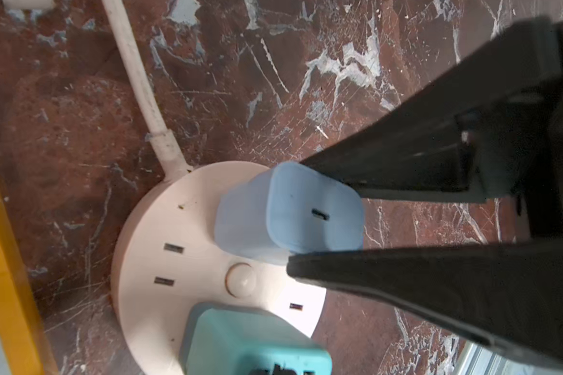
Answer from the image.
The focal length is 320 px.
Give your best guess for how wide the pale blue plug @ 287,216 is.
27 mm

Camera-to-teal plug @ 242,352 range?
95 mm

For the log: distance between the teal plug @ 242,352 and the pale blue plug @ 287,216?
40 mm

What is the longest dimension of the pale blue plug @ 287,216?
58 mm

